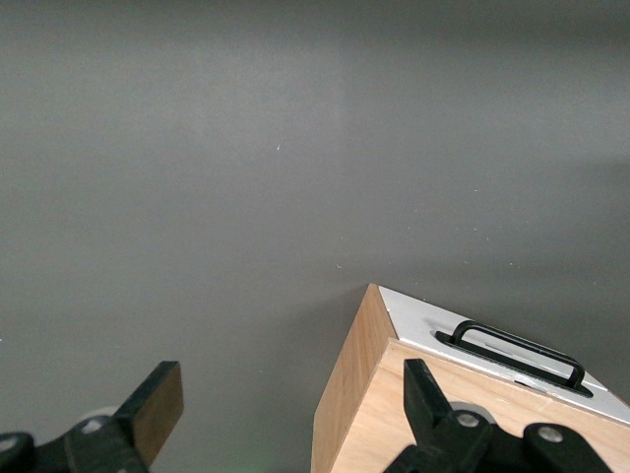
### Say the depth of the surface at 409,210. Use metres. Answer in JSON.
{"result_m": 0.586}

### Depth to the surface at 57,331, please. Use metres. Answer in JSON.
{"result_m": 0.640}

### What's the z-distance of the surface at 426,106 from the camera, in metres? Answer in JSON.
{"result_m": 0.556}

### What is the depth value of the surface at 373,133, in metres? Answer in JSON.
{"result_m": 0.566}

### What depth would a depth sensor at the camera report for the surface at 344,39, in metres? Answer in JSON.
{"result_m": 0.542}

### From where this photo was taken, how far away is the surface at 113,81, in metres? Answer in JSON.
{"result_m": 0.562}

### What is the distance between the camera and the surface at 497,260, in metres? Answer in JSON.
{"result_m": 0.596}

